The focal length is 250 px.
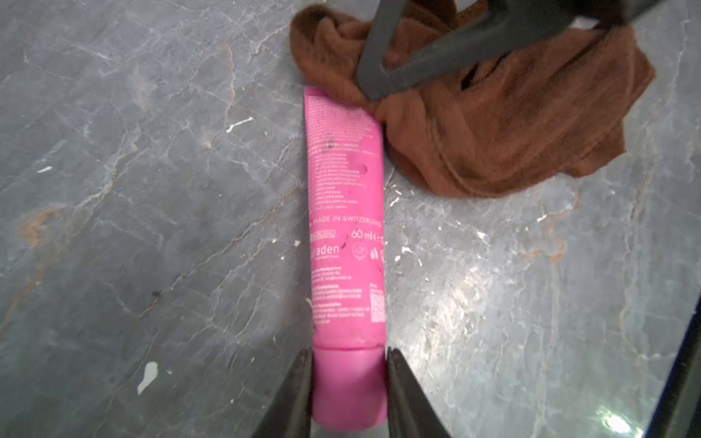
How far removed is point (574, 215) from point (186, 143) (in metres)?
0.217

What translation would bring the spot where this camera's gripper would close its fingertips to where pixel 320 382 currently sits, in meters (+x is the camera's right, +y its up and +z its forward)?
(-0.010, -0.002, -0.011)

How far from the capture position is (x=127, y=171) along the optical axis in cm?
12.1

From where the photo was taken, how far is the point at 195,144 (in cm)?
12.8

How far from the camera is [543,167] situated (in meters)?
0.131

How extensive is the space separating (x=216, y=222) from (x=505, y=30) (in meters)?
0.141

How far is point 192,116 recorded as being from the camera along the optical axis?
0.131 metres

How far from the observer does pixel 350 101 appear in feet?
0.406

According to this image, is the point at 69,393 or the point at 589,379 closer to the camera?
the point at 69,393

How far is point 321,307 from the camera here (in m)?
0.090

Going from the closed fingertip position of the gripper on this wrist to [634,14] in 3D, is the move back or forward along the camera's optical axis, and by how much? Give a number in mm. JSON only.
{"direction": "back", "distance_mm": 29}

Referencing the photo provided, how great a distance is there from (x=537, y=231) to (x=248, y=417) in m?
0.167

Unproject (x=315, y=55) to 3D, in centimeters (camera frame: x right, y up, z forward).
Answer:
(-1.7, 7.9, 12.5)

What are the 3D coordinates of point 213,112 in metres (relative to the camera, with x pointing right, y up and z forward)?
(-0.073, 0.055, 0.133)

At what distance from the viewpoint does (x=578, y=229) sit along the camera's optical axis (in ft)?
0.455

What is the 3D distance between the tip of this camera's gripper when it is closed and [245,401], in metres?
0.050

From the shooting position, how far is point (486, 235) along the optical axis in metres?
0.132

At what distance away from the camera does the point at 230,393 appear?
0.104 meters

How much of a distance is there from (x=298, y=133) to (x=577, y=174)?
16.4cm

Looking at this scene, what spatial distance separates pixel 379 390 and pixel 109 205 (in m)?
0.142

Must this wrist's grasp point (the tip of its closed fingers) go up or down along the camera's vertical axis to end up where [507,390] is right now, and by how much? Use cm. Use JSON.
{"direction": "down", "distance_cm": 2.5}

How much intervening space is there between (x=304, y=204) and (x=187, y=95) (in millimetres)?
86

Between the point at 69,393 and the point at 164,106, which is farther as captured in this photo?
the point at 164,106

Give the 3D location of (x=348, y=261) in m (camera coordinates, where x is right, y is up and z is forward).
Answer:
(0.000, -0.015, 0.095)
